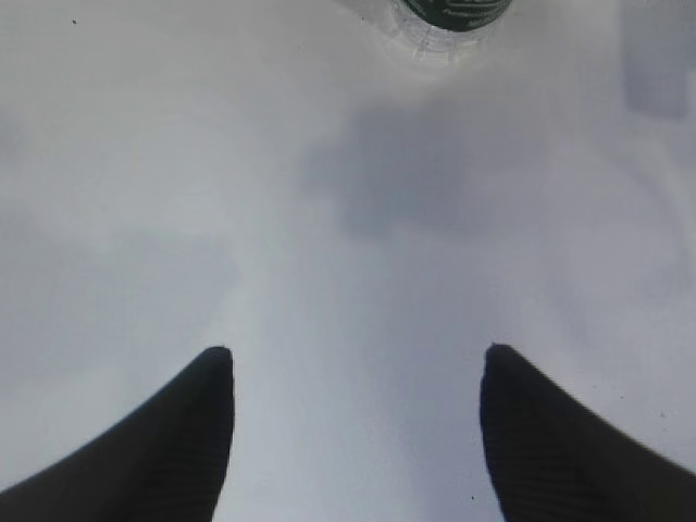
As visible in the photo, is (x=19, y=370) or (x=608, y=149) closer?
(x=19, y=370)

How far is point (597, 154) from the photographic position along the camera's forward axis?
249 mm

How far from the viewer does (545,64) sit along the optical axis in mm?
248

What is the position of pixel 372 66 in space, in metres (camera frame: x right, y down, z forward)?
(0.011, -0.079, 0.242)

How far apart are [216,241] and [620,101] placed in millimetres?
195

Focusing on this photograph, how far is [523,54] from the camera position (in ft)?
0.813

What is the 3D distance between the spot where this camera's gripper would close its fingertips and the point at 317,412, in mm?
121

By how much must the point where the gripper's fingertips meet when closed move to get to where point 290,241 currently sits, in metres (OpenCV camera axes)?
(-0.027, -0.032, 0.115)

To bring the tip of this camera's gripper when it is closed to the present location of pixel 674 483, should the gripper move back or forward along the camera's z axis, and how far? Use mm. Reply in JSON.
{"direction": "back", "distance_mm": 52}

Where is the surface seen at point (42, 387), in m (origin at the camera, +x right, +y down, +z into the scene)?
(-0.127, 0.060, 0.225)

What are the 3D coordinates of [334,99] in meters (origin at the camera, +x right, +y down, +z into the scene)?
(-0.006, -0.064, 0.240)

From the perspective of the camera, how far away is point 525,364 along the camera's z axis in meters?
0.107

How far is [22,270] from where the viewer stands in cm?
22.6

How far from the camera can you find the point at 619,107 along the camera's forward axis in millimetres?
250

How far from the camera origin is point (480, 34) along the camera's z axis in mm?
230

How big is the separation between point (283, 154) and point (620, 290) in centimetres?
16.5

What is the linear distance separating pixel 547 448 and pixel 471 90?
0.191m

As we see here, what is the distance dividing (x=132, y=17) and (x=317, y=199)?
0.368ft

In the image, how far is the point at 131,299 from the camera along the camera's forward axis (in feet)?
0.751

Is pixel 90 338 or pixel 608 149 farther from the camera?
pixel 608 149

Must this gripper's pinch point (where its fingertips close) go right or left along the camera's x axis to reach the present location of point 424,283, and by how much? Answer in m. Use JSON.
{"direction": "right", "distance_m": 0.032}

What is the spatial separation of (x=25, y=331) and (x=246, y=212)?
10.3 cm

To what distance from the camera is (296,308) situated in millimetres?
234

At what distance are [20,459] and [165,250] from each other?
10.4 centimetres
